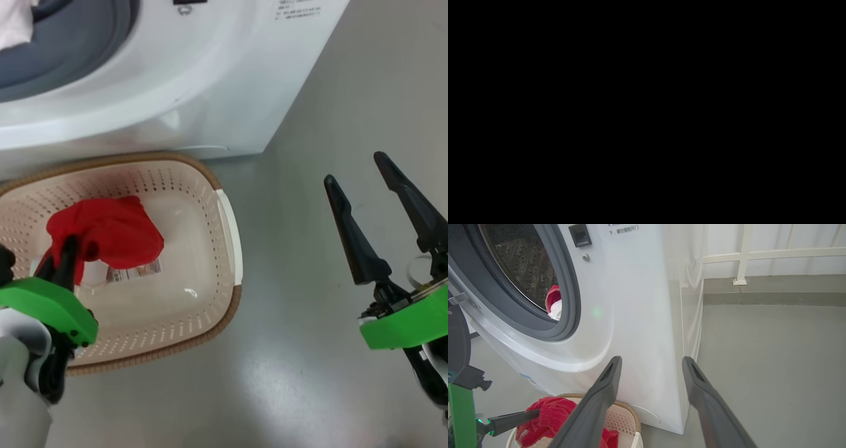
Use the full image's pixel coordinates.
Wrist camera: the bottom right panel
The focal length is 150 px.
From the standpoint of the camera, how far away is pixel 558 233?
0.165 meters

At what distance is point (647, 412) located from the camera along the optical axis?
328mm

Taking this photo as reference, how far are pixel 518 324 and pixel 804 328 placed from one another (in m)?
0.975

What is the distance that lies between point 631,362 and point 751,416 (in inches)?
14.63

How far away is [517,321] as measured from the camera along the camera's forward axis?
0.340 meters

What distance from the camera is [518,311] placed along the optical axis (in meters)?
0.359

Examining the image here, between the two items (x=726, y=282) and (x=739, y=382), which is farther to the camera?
(x=726, y=282)

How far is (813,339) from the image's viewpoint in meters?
0.539

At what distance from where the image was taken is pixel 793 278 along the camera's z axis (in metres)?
0.799

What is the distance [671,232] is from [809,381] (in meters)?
0.588

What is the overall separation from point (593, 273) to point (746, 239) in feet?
2.703

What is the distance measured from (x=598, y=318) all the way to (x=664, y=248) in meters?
0.140

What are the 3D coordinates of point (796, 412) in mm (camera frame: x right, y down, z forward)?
(385, 196, 365)

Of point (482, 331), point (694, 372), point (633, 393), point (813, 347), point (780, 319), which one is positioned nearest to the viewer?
point (694, 372)

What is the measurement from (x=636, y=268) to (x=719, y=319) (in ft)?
2.282

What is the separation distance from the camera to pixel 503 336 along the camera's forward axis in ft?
1.262

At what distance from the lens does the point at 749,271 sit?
0.896m

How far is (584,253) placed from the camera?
0.168 m

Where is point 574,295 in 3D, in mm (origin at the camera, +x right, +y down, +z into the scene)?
(-102, -58, 217)

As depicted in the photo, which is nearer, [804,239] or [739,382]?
[739,382]

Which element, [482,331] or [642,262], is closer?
[642,262]

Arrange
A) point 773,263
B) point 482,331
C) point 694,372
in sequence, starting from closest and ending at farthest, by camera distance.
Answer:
point 694,372
point 482,331
point 773,263

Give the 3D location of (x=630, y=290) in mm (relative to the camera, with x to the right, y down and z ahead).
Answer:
(-15, -47, 156)
